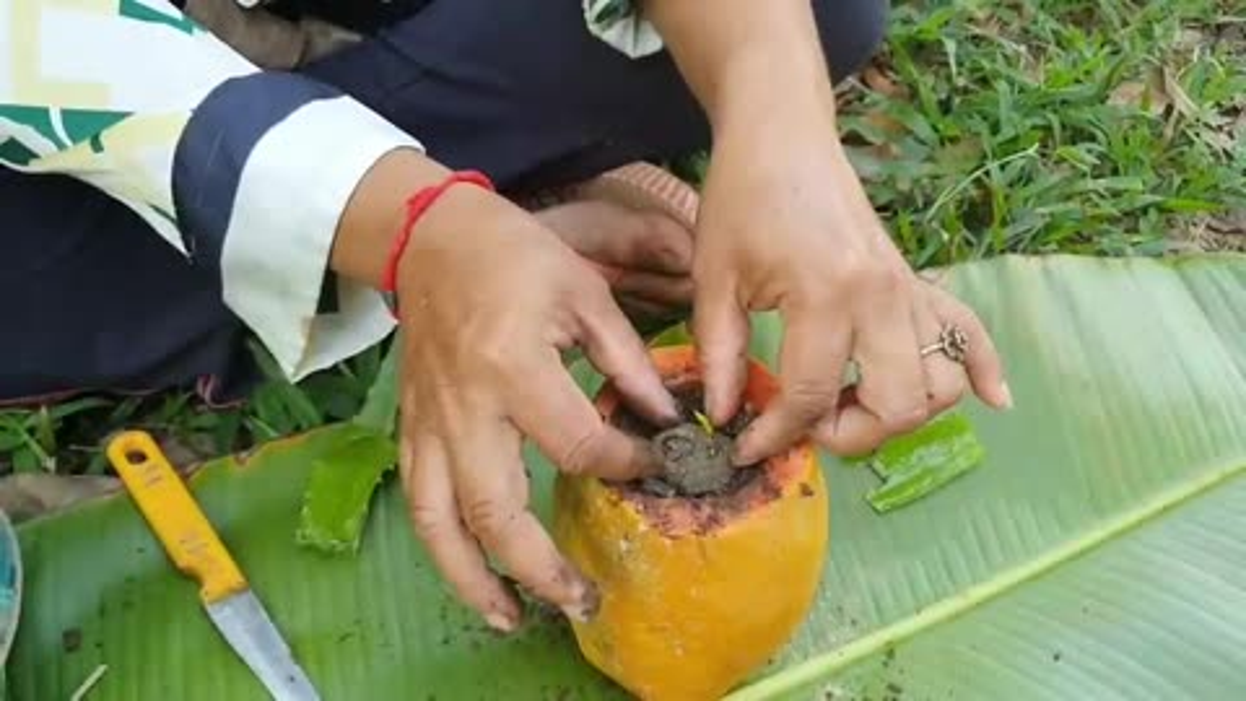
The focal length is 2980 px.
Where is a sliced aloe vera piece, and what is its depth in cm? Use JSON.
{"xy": [351, 471], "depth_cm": 129.4}
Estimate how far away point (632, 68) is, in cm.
132.8
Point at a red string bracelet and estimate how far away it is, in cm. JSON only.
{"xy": [414, 219], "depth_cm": 108.1}
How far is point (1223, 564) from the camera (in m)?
1.273
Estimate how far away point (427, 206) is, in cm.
108.0
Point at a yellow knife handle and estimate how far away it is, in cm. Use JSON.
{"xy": [175, 515], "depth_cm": 127.2}
